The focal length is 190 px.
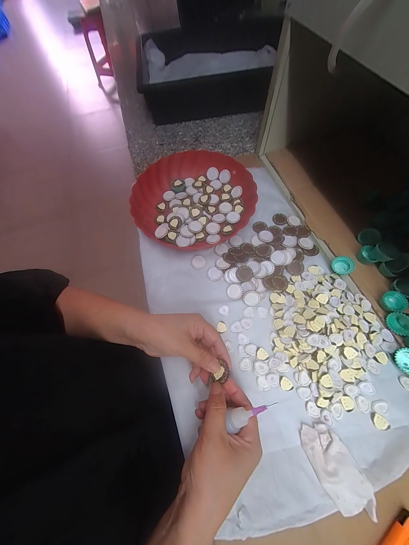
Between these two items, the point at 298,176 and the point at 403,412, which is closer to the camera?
the point at 403,412

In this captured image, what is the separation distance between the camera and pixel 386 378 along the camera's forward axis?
261 mm

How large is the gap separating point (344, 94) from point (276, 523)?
715 millimetres

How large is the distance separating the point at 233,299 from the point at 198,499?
22.6cm

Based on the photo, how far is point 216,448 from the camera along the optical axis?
18.2 cm

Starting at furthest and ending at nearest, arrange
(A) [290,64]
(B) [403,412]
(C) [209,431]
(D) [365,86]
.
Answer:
(D) [365,86], (A) [290,64], (B) [403,412], (C) [209,431]

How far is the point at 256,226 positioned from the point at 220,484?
366 mm

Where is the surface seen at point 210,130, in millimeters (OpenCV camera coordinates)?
(15, -385, 509)

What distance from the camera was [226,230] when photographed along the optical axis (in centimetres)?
37.4

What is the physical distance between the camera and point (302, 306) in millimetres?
302

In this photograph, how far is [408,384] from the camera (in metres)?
0.256

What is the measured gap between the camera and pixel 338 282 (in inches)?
12.03

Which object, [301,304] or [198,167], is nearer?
[301,304]

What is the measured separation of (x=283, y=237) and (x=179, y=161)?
28.4 centimetres

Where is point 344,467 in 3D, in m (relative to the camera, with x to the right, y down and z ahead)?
(0.161, 0.223, 0.215)

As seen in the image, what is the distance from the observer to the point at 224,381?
0.751 ft

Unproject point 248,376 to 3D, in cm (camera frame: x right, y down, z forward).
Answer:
(6.4, 15.1, 27.3)

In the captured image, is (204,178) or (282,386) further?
(204,178)

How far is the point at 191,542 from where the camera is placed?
0.524 feet

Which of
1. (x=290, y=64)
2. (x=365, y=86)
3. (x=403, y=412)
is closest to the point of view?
(x=403, y=412)

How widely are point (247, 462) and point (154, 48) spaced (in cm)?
95.9

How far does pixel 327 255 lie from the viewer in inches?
13.44
